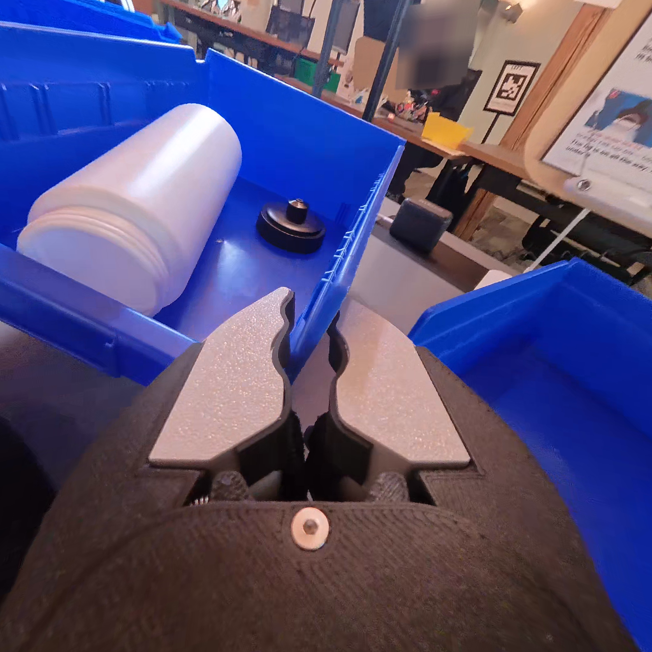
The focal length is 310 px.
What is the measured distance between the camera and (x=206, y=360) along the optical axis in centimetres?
8.7

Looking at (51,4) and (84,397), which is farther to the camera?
(51,4)

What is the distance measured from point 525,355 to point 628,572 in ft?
0.643

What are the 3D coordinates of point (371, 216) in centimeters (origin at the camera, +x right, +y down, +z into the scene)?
(2.3, -5.7, 16.1)

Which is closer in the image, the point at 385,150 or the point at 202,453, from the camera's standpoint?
the point at 202,453

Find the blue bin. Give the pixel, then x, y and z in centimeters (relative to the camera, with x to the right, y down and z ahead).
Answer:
[300, 133], at (-2.7, -19.1, 30.1)

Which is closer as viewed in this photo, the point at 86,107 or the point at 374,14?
the point at 86,107

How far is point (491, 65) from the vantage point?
461.2cm

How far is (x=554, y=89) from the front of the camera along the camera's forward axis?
6.388ft

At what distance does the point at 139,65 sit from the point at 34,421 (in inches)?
9.93

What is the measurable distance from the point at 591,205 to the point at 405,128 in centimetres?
155.1

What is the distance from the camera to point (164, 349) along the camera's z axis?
110 millimetres

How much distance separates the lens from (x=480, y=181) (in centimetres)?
151.0

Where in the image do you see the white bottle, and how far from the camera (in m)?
(130, 198), 0.133 m

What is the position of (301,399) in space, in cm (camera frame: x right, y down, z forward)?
(-1.9, 5.2, 22.7)

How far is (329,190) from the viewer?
0.327 meters

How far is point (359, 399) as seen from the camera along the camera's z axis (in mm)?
79

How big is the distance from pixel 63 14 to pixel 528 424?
0.763m

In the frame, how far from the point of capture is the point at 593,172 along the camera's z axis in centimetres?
33.6

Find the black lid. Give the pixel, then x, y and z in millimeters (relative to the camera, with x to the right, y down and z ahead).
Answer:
(291, 227), at (-31, -85, 264)
